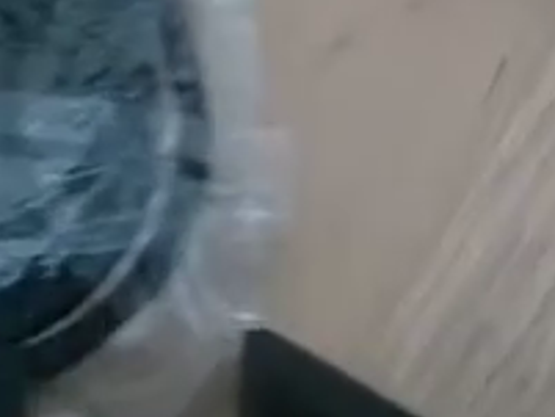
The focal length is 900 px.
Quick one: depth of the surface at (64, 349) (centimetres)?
About 10.4 centimetres.
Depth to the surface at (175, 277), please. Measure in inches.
Maybe 4.3 inches.
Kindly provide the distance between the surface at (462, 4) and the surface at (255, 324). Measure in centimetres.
My estimate is 4.9 centimetres.
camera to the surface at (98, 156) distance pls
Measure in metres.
Roughly 0.111 metres from the viewpoint.
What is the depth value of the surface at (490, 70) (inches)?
Depth: 4.7 inches.
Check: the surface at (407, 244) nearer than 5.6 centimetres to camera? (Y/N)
N
